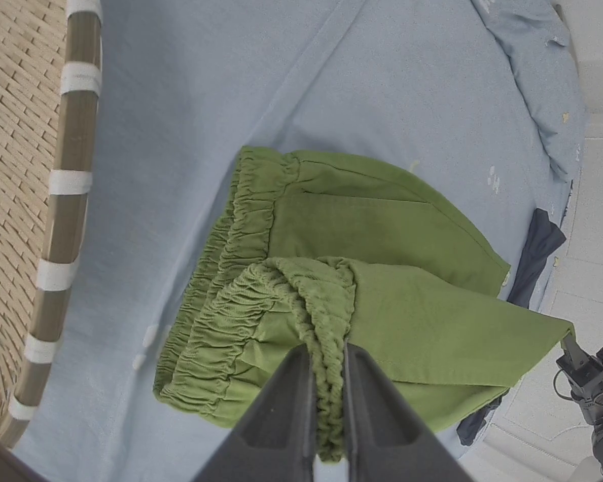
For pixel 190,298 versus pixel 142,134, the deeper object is pixel 190,298.
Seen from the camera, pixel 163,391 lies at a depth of 14.1cm.
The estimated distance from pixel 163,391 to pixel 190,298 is 6.1cm.
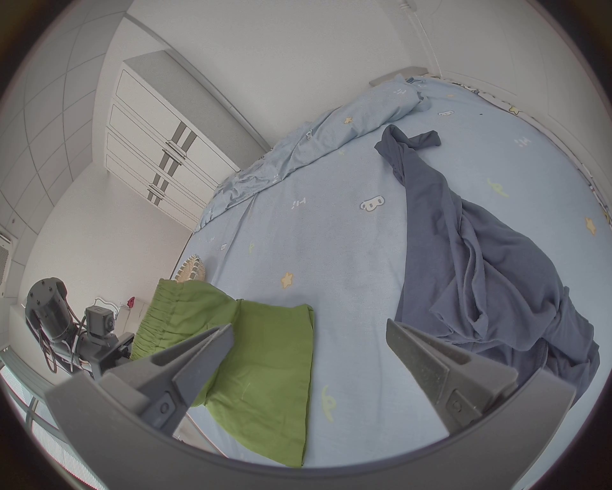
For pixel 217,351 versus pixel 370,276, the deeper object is pixel 370,276.
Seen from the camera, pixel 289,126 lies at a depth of 137.8cm.
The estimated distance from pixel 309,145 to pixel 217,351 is 68.7cm.
